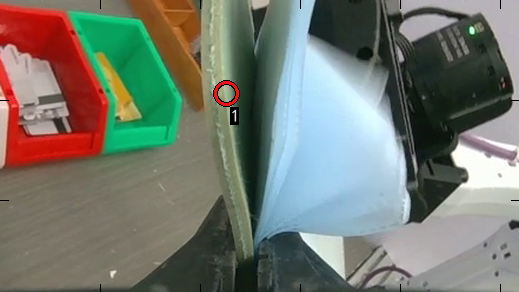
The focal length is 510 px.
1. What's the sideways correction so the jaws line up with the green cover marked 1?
0.003 meters left.
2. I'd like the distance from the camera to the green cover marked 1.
0.101 meters.
